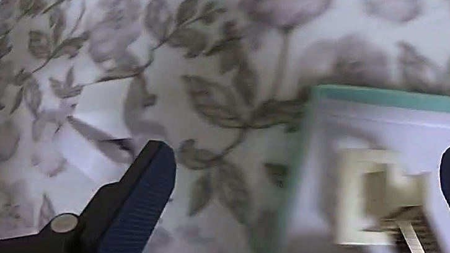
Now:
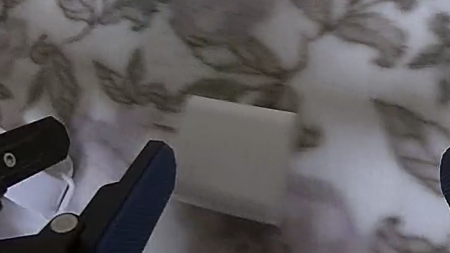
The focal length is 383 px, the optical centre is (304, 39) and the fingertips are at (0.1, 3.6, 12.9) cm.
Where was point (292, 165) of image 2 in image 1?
[140, 115]
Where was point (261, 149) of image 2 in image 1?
[116, 102]
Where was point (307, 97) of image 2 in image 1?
[150, 79]
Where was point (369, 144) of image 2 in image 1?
[180, 100]
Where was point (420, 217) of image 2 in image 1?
[207, 139]
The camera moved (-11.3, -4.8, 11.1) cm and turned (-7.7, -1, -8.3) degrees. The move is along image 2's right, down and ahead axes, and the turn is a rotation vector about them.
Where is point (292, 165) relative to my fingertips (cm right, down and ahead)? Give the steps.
Same point in image 1: (140, 115)
Lens distortion: too large to triangulate
Depth ≈ 14.9 cm
Right of the camera ≈ -0.5 cm
Down from the camera ≈ 5.1 cm
From the fingertips = (right, down, depth) - fingertips = (-0.5, 5.1, 14.9) - (0.1, 3.6, 12.9) = (-0.6, 1.5, 2.0) cm
Would the fingertips close on that exact spot? no
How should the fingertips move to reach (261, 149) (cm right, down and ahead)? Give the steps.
Same point in image 1: (116, 102)
Lens distortion: too large to triangulate
Depth ≈ 12.5 cm
Right of the camera = (x - centre x) * depth / focal length = (261 - 304) * 12.5 / 383 = -1.4 cm
Down from the camera = (y - centre y) * depth / focal length = (149 - 39) * 12.5 / 383 = 3.6 cm
From the fingertips = (right, down, depth) - fingertips = (-1.4, 3.6, 12.5) - (0.1, 3.6, 12.9) = (-1.5, 0.0, -0.4) cm
Would the fingertips close on that exact spot? yes
